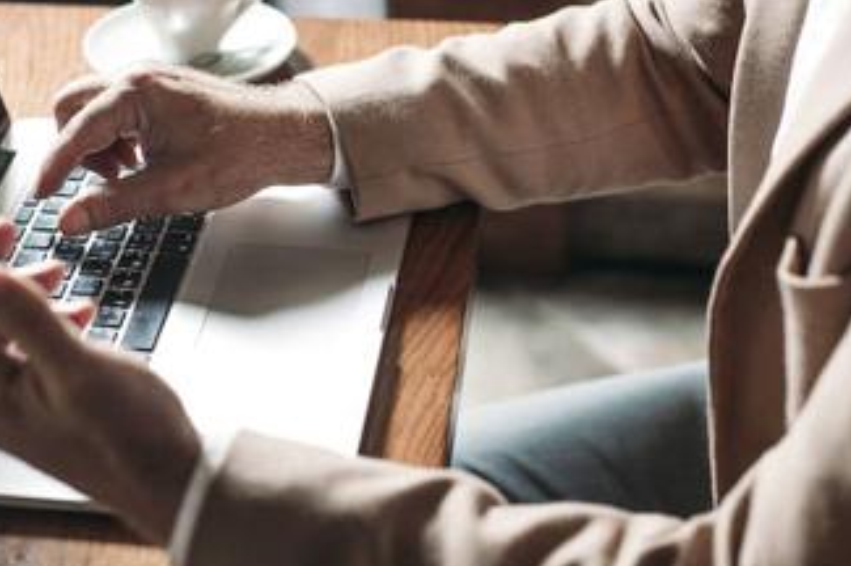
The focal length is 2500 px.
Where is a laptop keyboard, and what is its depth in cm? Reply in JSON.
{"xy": [90, 279], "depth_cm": 144.5}
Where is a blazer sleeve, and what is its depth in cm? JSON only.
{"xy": [548, 98], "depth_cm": 155.1}
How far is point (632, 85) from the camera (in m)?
1.558
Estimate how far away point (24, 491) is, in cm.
131.3
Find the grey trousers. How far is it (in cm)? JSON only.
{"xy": [598, 444], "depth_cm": 160.7}
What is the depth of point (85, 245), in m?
1.471
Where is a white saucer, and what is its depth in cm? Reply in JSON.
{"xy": [229, 61], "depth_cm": 163.3}
